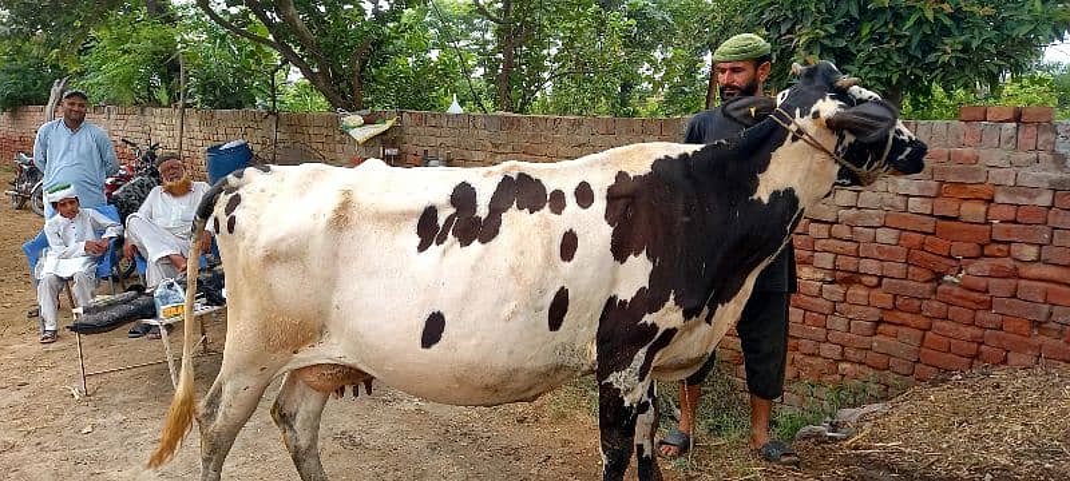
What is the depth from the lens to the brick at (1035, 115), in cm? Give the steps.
Opposite edges: (1020, 114), (1055, 114)
True span parallel to the image plane ≈ 16.8 cm
Span in the image = 1055 - 1020 = 35 px
Focal length ≈ 780 px
Distance = focal length × true span / span in the image = 780 × 16.8 / 35 = 374.4 cm
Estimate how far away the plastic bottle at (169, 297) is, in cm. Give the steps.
Opposite edges: (169, 279), (169, 319)
True span parallel to the image plane ≈ 26.3 cm
Span in the image = 319 - 279 = 40 px
Distance = focal length × true span / span in the image = 780 × 26.3 / 40 = 512.9 cm
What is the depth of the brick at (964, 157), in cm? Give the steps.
Opposite edges: (949, 156), (979, 157)
True span parallel to the image plane ≈ 15.3 cm
Span in the image = √((979 - 949)² + (157 - 156)²) = 30 px
Distance = focal length × true span / span in the image = 780 × 15.3 / 30 = 397.8 cm
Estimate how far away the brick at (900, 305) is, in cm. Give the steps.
Opposite edges: (883, 309), (922, 300)
True span parallel to the image plane ≈ 22.0 cm
Span in the image = √((922 - 883)² + (309 - 300)²) = 40 px
Distance = focal length × true span / span in the image = 780 × 22.0 / 40 = 429.0 cm
